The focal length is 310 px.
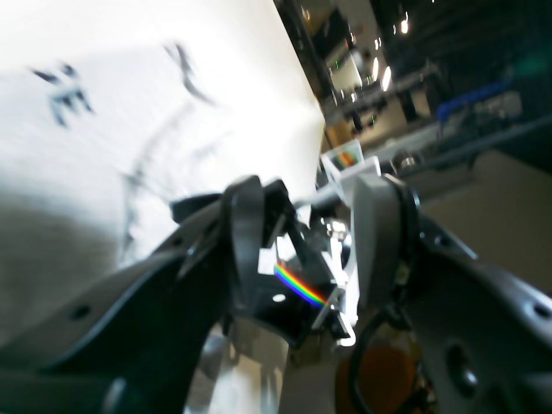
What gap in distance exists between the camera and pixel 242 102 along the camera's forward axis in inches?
19.01

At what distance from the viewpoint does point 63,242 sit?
159 mm

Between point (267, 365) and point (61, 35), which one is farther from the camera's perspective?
point (267, 365)

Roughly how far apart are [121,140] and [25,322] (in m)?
0.124

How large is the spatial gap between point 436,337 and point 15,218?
0.552 feet

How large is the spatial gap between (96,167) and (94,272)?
0.063 metres

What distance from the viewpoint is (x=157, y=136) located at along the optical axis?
0.837 ft

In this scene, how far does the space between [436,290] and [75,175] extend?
0.184 metres

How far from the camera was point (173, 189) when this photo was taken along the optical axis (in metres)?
0.250

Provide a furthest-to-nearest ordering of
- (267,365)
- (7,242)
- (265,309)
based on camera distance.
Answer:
(267,365), (265,309), (7,242)

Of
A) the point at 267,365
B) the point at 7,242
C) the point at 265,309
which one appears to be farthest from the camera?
the point at 267,365

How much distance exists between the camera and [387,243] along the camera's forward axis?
0.275 ft

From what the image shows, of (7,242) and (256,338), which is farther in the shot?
(256,338)

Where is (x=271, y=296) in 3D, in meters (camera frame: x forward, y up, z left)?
(0.195, -0.056, 0.002)

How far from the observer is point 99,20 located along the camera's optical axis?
245mm

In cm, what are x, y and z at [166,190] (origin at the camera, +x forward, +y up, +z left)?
(24.1, 1.2, 7.9)

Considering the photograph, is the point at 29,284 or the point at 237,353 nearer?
the point at 29,284

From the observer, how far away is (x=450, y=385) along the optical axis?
0.068m

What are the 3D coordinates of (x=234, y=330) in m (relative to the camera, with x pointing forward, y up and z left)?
(0.264, -0.103, 0.033)

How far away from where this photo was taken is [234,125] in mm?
416

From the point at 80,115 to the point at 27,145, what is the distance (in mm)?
42

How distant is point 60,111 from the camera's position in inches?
7.37

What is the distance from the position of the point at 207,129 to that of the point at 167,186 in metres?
0.115
